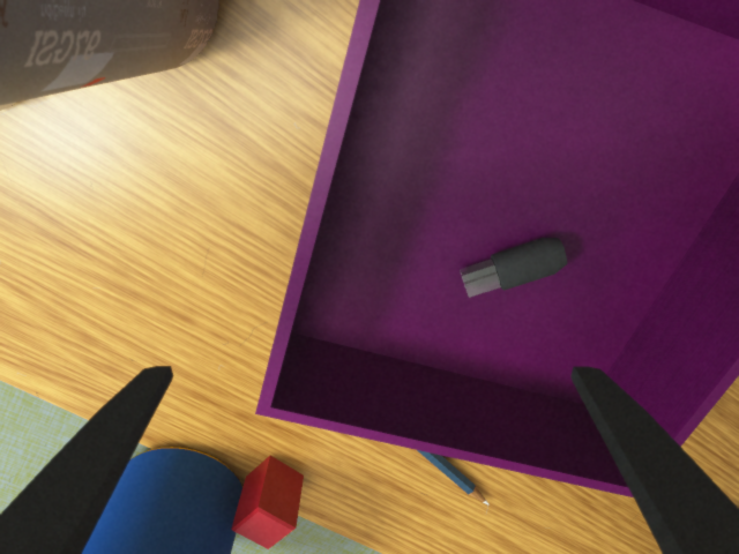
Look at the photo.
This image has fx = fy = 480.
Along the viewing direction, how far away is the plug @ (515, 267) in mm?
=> 208 mm
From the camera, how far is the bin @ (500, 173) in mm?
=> 202 mm
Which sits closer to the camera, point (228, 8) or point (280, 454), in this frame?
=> Point (228, 8)
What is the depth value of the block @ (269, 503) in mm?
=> 255 mm
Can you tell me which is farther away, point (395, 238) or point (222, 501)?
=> Point (222, 501)
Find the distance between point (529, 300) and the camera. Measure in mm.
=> 230 mm
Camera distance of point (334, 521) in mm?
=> 308 mm
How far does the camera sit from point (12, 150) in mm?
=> 201 mm
